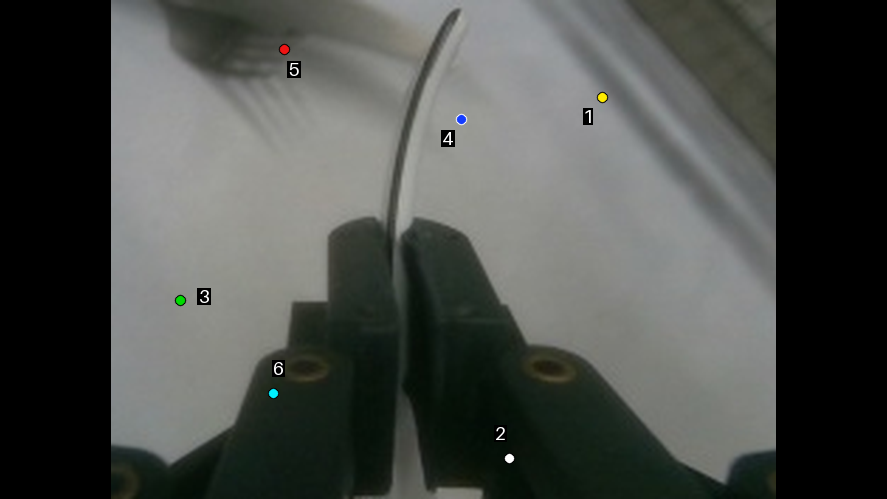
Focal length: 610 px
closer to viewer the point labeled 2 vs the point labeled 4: The point labeled 2
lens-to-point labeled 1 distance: 8.0 inches
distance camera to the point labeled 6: 2.5 inches
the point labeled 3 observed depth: 6.9 inches
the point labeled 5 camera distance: 7.9 inches
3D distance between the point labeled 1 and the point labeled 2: 6.3 inches
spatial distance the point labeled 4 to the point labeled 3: 4.1 inches
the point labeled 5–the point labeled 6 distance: 6.4 inches
